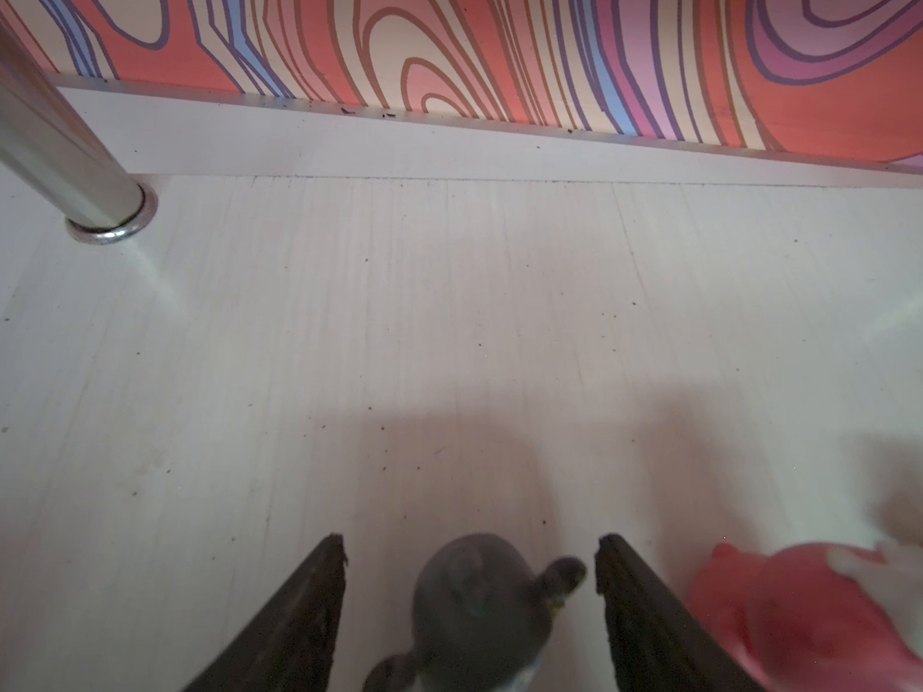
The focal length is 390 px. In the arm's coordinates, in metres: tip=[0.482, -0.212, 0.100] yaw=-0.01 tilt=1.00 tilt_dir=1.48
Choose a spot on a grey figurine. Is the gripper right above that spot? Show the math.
Grey figurine: at (477, 605)
Spot straight below the gripper: (462, 561)
Gap right in the image ~ -0.002 m
Gap up in the image ~ -0.008 m
Image right, in the arm's axes = (cos(yaw), sin(yaw)) = (cos(-0.01), sin(-0.01)) = (1.000, -0.010)
Image up, in the arm's axes = (-sin(yaw), cos(yaw)) = (0.010, 1.000)
Move = gap right * image right + gap up * image up = -0.002 * (1.000, -0.010) + (-0.008) * (0.010, 1.000) = (-0.002, -0.008) m
New position = tip + move = (0.482, -0.212) + (-0.002, -0.008) = (0.480, -0.220) m
Length of the move = sqrt((-0.002)**2 + (-0.008)**2) = 0.008 m
Lined up (within 0.02 m)? 0.008 < 0.02, so yes
